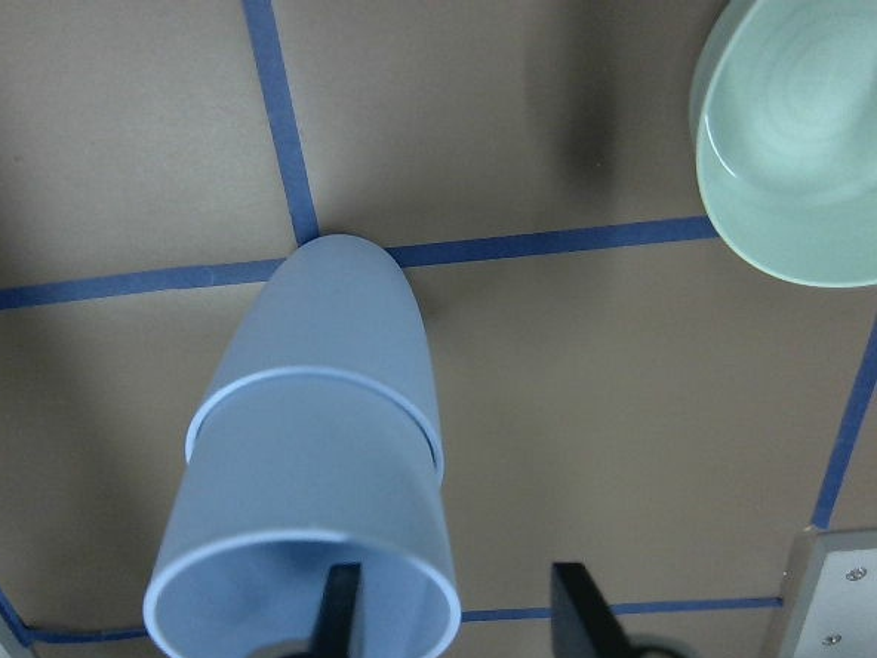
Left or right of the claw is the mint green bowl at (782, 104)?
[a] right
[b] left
[a]
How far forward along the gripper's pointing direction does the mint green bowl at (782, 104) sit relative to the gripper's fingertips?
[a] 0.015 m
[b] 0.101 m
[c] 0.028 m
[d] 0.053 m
[b]
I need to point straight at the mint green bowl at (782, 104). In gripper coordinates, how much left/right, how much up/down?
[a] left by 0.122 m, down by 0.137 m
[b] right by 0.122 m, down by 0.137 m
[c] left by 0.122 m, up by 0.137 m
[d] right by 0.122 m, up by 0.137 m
[d]
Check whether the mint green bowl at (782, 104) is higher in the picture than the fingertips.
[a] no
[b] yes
[b]
